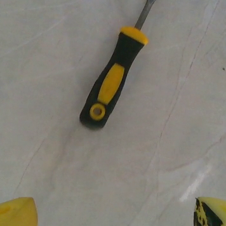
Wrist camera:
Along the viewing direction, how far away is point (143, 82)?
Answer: Approximately 6.1 inches.
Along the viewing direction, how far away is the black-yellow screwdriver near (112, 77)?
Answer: Approximately 5.4 inches.
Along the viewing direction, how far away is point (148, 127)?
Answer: Approximately 6.2 inches.
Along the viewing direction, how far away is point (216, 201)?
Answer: Approximately 3.3 inches.
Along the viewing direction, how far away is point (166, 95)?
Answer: Approximately 6.2 inches.
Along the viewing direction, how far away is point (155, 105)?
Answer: Approximately 6.2 inches.
